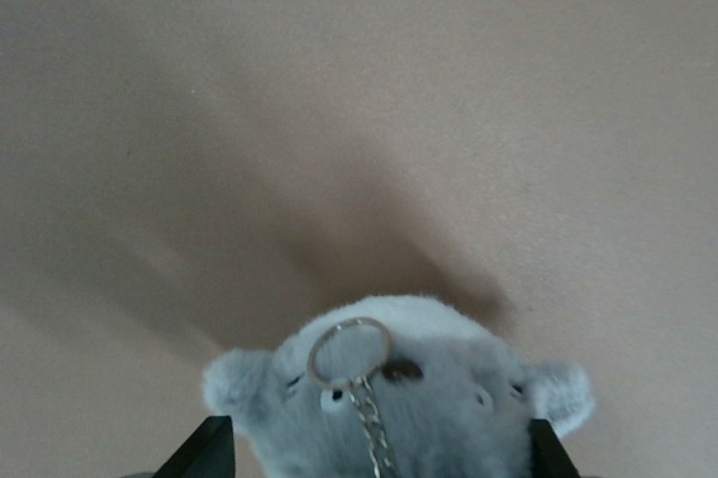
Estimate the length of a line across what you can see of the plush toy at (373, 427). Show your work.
Actual size ~ 10.5 cm
Opposite edges: (236, 427), (574, 427)
Apparent size = 574 - 236 = 338 px
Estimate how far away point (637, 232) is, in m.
0.191
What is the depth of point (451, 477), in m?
0.127
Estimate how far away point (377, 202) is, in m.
0.176
